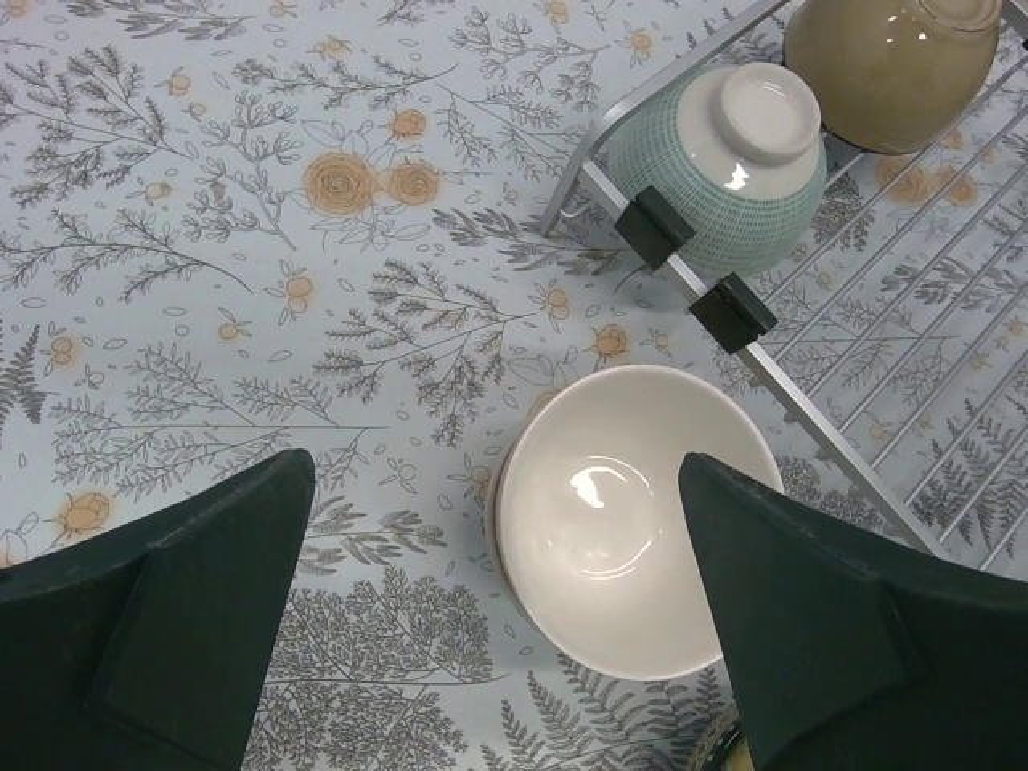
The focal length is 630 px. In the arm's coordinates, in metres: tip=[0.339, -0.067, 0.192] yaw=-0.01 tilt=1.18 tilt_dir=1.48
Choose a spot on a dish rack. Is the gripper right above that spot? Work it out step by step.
Dish rack: pixel (990, 482)
Where the gripper would land: (437, 528)
Offset right in the picture ≈ 0.320 m
Offset up in the picture ≈ 0.029 m
Picture right, in the arm's axes = (cos(yaw), sin(yaw)) = (cos(-0.01), sin(-0.01)) = (1.000, -0.010)
Picture up, in the arm's axes = (-sin(yaw), cos(yaw)) = (0.010, 1.000)
Move = offset right × picture right + offset up × picture up = 0.320 × (1.000, -0.010) + 0.029 × (0.010, 1.000) = (0.320, 0.026) m
Goal = tip + move = (0.339, -0.067) + (0.320, 0.026) = (0.659, -0.041) m
Length of the move = √(0.320² + 0.026²) = 0.321 m
Lined up (within 0.02 m)? 0.321 ≥ 0.02, so no
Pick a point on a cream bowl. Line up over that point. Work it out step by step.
Cream bowl: pixel (598, 562)
Where the gripper would land: (437, 528)
Offset right in the picture ≈ 0.070 m
Offset up in the picture ≈ -0.017 m
Picture right, in the arm's axes = (cos(yaw), sin(yaw)) = (cos(-0.01), sin(-0.01)) = (1.000, -0.010)
Picture up, in the arm's axes = (-sin(yaw), cos(yaw)) = (0.010, 1.000)
Move = offset right × picture right + offset up × picture up = 0.070 × (1.000, -0.010) + (-0.017) × (0.010, 1.000) = (0.070, -0.018) m
Goal = tip + move = (0.339, -0.067) + (0.070, -0.018) = (0.409, -0.085) m
Length of the move = √(0.070² + (-0.018)²) = 0.072 m
Already lined up (within 0.02 m)? 0.072 ≥ 0.02, so no
